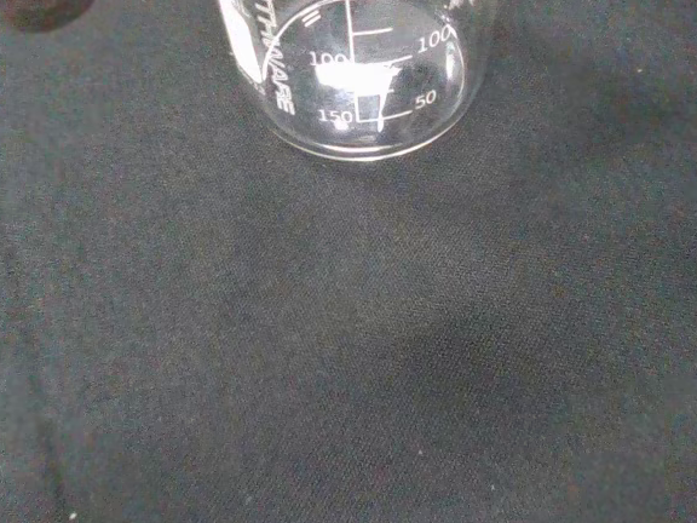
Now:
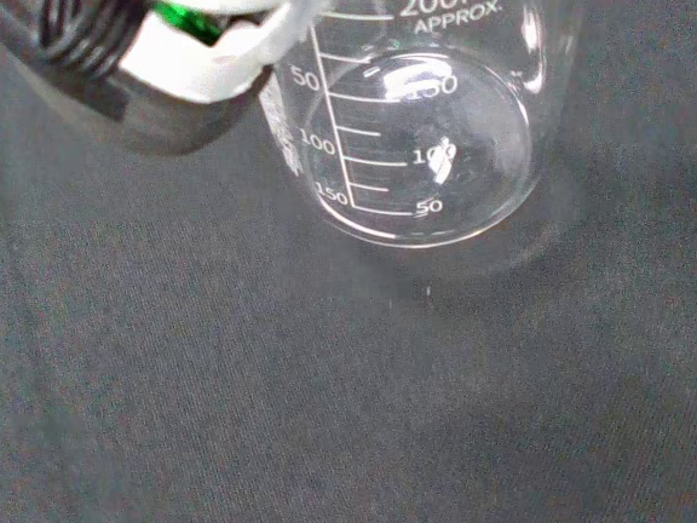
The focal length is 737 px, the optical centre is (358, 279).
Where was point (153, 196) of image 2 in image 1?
[101, 64]
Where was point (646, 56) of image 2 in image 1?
out of view
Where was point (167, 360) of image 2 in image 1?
[115, 218]
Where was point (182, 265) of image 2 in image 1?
[129, 130]
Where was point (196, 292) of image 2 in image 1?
[143, 155]
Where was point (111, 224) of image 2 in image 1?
[62, 91]
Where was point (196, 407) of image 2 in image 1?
[142, 260]
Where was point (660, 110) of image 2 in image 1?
out of view
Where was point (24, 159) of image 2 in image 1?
out of view
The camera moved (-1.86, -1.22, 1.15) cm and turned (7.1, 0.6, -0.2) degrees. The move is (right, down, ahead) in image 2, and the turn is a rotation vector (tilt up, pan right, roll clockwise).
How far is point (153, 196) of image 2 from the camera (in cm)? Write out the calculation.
Match in image 1: (101, 64)
Lens distortion: small
With the camera's turn undone = (101, 64) rotated by (-7.1, -0.6, 0.2) degrees = (100, 159)
Shift in x = 100 − 153 = -53 px
Pixels from centre = 100 − 358 = -258 px
Depth = (focal length × move right − pixels from centre × move ahead) ÷ shift = (737 × (-1.86) − (-258) × 1.15) ÷ (-53) = (-1370.82 − (-296.7)) ÷ (-53) = -1074.12 ÷ (-53) = 20.3 cm
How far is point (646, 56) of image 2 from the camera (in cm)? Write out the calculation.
Match in image 1: out of view, so can't triangulate
Estimated depth ≈ 23.1 cm
